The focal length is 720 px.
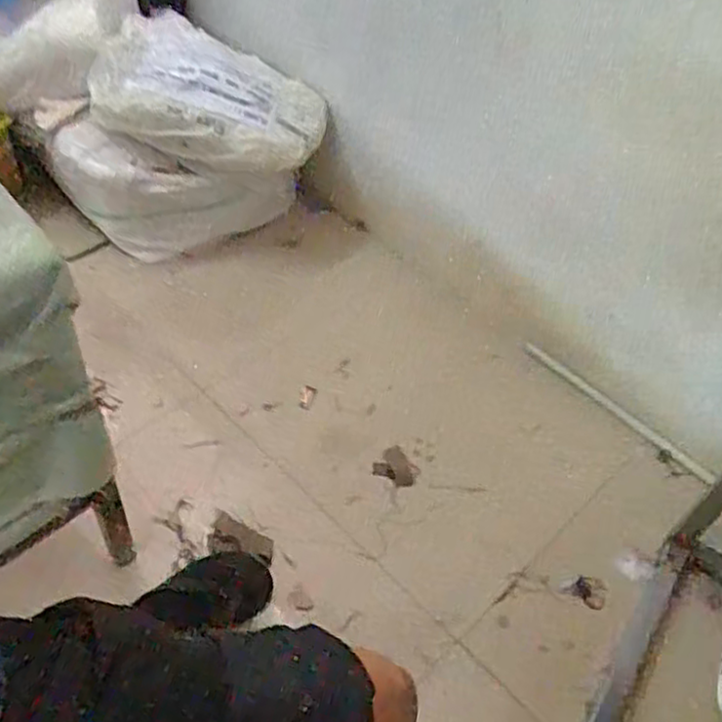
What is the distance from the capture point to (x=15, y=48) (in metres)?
1.33

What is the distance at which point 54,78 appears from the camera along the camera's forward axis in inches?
52.83

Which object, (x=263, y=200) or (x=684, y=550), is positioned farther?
(x=263, y=200)

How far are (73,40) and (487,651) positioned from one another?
1296mm

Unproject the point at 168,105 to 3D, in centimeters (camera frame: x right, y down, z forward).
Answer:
(-35.7, -47.2, 131.7)

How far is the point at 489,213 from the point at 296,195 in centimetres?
38.9

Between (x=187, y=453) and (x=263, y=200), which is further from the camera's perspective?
(x=263, y=200)

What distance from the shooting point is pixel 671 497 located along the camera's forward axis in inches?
48.86

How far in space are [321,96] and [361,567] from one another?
93.5 centimetres

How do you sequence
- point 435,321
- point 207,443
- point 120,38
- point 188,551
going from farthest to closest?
point 435,321 > point 120,38 > point 207,443 > point 188,551

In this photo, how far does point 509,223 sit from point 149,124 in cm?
70.9

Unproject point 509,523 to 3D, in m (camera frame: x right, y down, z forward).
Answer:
(0.246, 0.269, 1.201)

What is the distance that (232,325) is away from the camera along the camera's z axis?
1427mm

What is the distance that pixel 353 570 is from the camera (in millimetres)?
1115

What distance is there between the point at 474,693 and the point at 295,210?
3.079 ft

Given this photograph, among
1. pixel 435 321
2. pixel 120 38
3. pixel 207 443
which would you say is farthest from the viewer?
pixel 435 321

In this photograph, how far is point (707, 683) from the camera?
1.06 metres

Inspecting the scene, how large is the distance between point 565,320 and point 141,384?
2.688 ft

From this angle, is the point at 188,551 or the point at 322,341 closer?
the point at 188,551

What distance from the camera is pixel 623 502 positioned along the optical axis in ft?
4.07

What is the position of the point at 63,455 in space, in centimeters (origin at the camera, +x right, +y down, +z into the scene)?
(-33.4, 10.6, 80.3)

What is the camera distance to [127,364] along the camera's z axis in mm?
1251

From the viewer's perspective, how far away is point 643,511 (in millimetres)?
1222
